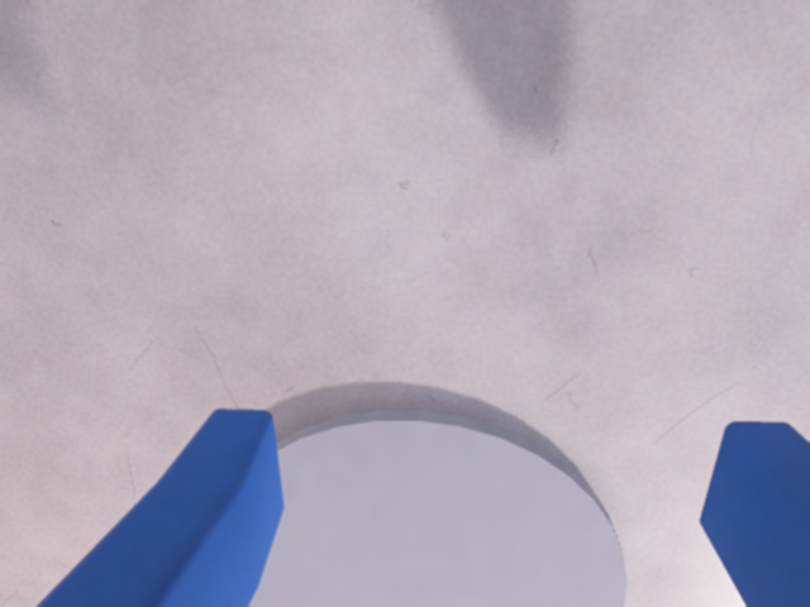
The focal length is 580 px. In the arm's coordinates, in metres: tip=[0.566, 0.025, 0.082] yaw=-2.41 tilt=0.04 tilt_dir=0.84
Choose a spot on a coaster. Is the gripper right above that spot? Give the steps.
Coaster: pixel (434, 520)
Spot straight below the gripper: (484, 367)
Error right in the image ≈ -0.010 m
Error up in the image ≈ -0.039 m
Image right, in the arm's axes = (cos(yaw), sin(yaw)) = (cos(-2.41), sin(-2.41)) = (-0.744, -0.668)
Image up, in the arm's axes = (-sin(yaw), cos(yaw)) = (0.668, -0.744)
Move = error right · image right + error up · image up = -0.010 · (-0.744, -0.668) + (-0.039) · (0.668, -0.744) = (-0.019, 0.036) m
Goal = tip + move = (0.566, 0.025) + (-0.019, 0.036) = (0.547, 0.061) m
Length of the move = √((-0.019)² + 0.036²) = 0.041 m
Lined up (within 0.02 m)? 0.041 ≥ 0.02, so no
